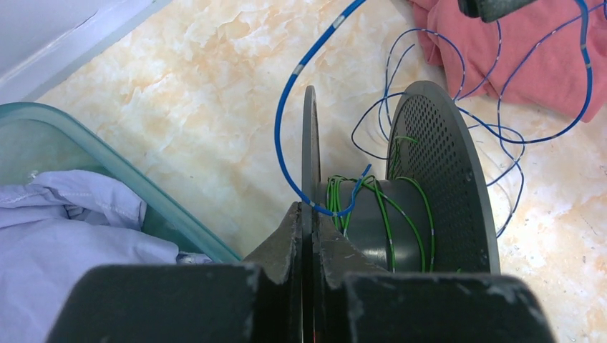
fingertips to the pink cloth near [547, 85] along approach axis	6 in
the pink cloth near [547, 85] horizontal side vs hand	right
